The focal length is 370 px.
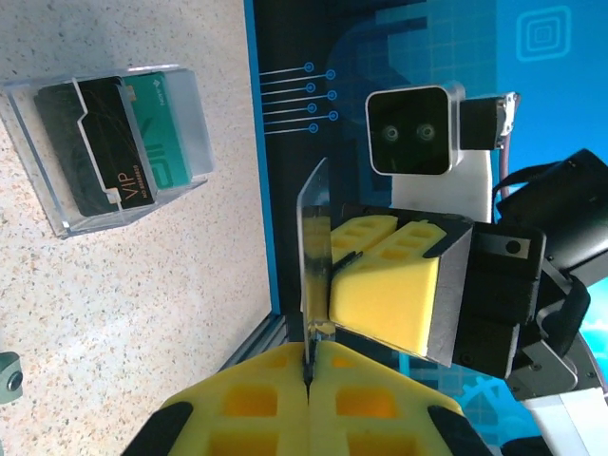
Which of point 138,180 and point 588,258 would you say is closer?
point 588,258

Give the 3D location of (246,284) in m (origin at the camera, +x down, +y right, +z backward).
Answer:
(0.090, -0.091, -0.584)

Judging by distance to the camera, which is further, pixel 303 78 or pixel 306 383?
pixel 303 78

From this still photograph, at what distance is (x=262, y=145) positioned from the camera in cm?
70.7

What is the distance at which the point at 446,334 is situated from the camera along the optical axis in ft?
0.468

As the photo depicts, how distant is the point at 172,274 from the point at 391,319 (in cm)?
31.9

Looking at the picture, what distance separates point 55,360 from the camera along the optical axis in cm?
25.4

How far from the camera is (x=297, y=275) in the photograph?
2.440ft

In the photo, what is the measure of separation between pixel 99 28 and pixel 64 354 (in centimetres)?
26.1

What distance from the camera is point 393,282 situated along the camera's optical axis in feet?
0.399

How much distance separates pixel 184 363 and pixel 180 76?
29.5cm

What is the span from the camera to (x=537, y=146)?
605 millimetres

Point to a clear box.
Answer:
(191, 114)

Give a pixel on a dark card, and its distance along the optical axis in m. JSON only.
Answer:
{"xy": [96, 142], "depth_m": 0.249}

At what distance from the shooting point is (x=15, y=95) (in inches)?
9.24

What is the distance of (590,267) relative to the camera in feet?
0.717

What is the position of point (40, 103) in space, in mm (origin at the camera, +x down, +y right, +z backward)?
(-83, -176, -245)

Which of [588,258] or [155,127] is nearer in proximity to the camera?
[588,258]

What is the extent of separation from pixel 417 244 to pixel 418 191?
58mm
